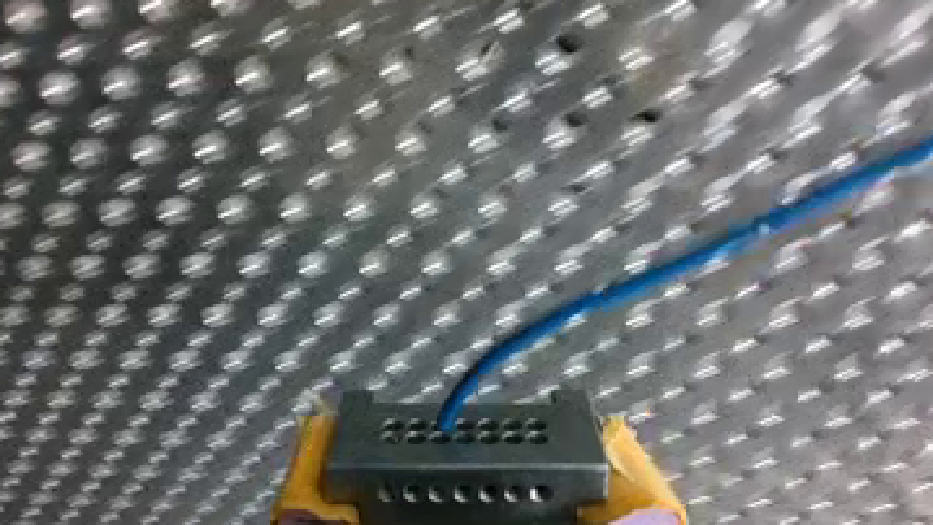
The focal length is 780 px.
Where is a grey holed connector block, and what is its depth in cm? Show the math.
Pixel: (469, 450)
Edges: (326, 458), (606, 458)
Size in pixels = 606 - 326 = 280 px
True size ≈ 4.1 cm
Distance from the camera = focal length × true size / size in pixels = 780 × 4.1 / 280 = 11.4 cm
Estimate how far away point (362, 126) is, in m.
0.213
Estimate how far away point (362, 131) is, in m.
0.215
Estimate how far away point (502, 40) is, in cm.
19.3
